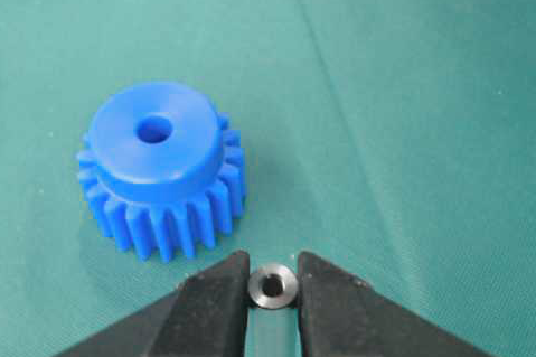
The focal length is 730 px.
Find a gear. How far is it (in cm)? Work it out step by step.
Pixel: (160, 176)
Endpoints: (154, 82), (168, 260)
Size in the image = sqrt((168 - 154)**2 + (260 - 82)**2) = 179 px
Physical size ~ 7.0 cm
Distance from the camera = focal length * physical size / size in the image = 730 * 7.0 / 179 = 28.5 cm
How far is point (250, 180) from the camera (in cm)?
31.3
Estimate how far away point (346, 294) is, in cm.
12.2
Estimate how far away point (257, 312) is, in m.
0.147
